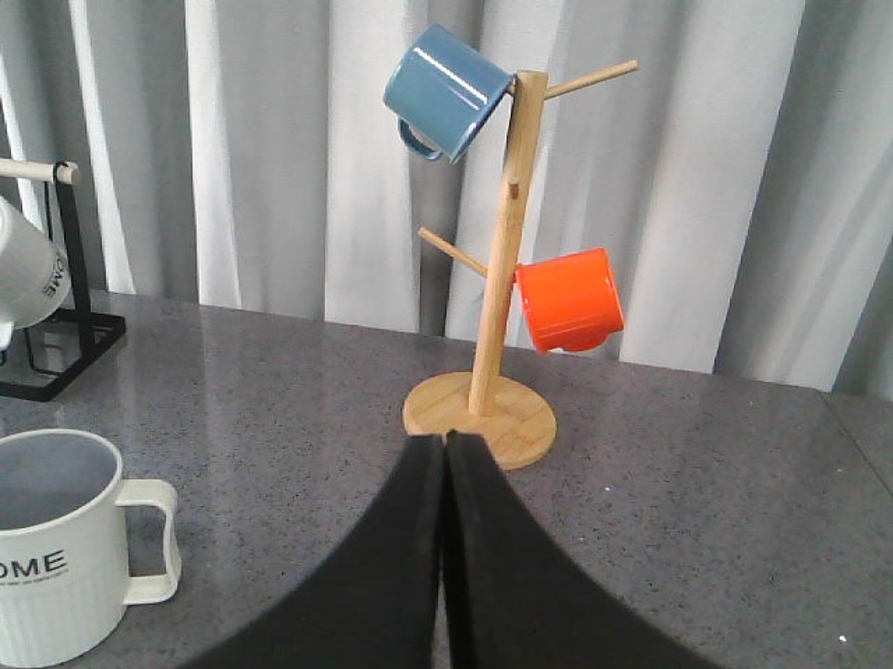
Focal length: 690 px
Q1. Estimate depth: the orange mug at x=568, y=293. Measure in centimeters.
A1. 50.1 centimeters.

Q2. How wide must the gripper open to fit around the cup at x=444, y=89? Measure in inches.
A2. 2.7 inches.

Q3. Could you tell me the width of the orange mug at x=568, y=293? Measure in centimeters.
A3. 6.7 centimeters.

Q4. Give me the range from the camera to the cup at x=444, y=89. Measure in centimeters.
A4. 44.8 centimeters.

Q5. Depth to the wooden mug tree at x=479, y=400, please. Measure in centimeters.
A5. 57.4 centimeters.

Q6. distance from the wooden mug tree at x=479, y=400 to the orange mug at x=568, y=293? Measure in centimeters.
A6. 12.9 centimeters.

